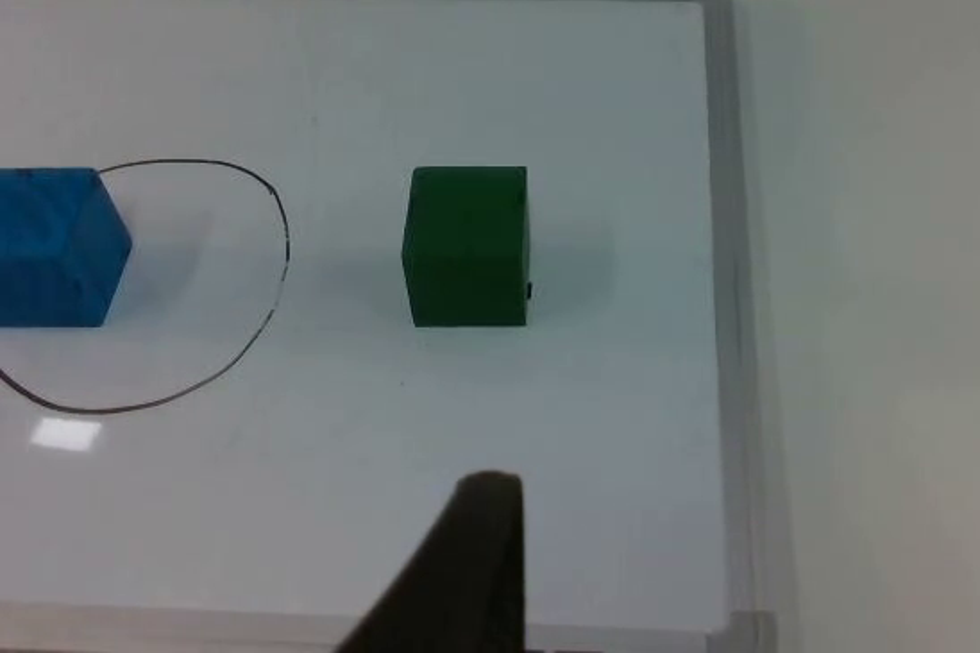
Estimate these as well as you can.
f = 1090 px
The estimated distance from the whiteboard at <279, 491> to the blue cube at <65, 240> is 0.135m.
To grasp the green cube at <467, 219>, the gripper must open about 0.051m.
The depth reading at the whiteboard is 0.425m.
